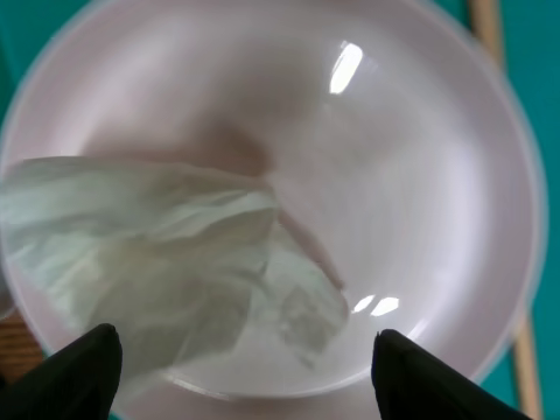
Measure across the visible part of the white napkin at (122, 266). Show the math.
True size ≈ 10.9 cm
Endpoints: (26, 277), (298, 248)
Size in the image = √((298 − 26)² + (277 − 248)²) = 274 px
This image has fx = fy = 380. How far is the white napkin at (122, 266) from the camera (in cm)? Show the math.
Depth = focal length × true size ÷ size in the image = 380 × 10.9 ÷ 274 = 15.1 cm
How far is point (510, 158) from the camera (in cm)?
12.5
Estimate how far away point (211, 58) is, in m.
0.132
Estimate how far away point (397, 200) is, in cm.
14.2
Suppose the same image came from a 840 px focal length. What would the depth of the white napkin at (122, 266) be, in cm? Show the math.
Depth = focal length × true size ÷ size in the image = 840 × 10.9 ÷ 274 = 33.4 cm
